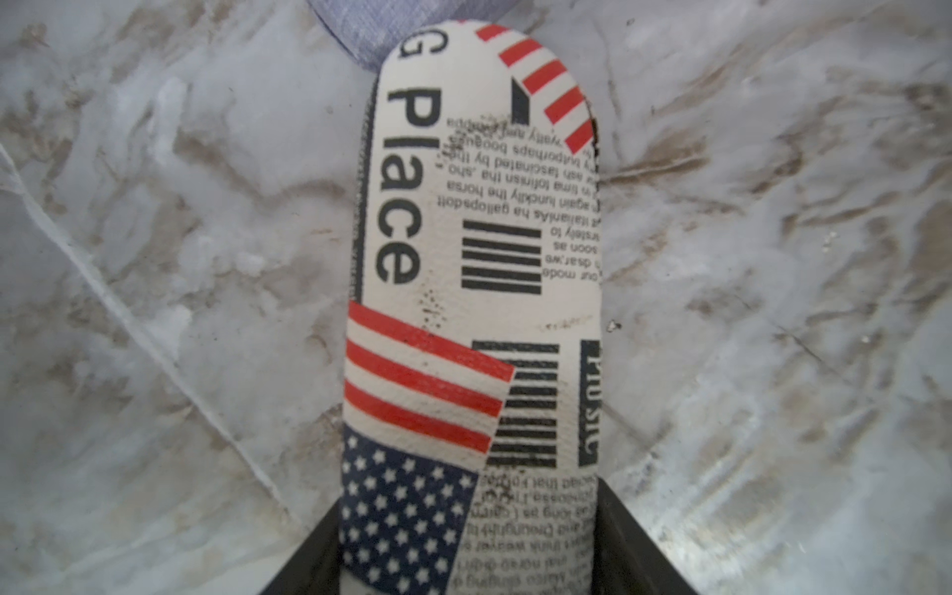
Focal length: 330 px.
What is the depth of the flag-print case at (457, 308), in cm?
7.3
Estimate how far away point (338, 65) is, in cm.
11.6
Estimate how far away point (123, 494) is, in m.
0.12
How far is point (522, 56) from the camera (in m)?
0.08
